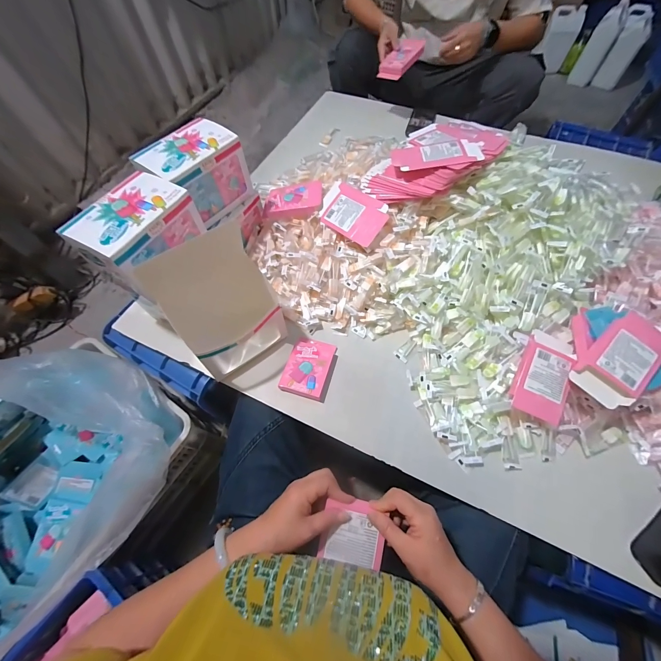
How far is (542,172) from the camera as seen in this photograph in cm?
55.0

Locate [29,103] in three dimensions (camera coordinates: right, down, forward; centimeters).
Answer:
(-102.4, -77.3, 100.5)

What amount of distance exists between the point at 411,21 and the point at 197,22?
1176mm

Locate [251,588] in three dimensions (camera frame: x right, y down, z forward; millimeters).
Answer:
(-73, 239, 274)

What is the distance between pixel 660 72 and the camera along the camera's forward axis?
1468mm

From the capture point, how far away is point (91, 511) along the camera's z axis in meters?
0.554

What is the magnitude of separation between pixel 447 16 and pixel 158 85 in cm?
128.5

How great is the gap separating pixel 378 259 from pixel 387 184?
168 millimetres

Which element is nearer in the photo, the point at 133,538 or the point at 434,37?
the point at 133,538

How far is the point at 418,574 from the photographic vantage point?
1.106 feet

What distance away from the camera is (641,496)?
0.489 m

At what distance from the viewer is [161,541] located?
799 millimetres

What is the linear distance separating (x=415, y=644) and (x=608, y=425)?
0.532 metres

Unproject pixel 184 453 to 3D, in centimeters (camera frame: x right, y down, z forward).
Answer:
(-34.4, 29.0, 69.6)

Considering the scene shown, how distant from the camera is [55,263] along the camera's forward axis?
1074mm

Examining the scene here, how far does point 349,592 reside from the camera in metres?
0.280

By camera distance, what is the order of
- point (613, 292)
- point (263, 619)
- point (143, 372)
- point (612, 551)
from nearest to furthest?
1. point (263, 619)
2. point (612, 551)
3. point (613, 292)
4. point (143, 372)

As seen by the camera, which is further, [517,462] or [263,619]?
[517,462]

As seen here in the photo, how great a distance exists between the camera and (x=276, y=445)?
546 mm

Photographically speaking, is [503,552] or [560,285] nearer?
[503,552]

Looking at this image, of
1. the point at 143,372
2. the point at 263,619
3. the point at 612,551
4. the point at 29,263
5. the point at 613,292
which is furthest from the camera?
the point at 29,263

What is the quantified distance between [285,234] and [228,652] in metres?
0.655

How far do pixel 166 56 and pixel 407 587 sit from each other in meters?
2.108
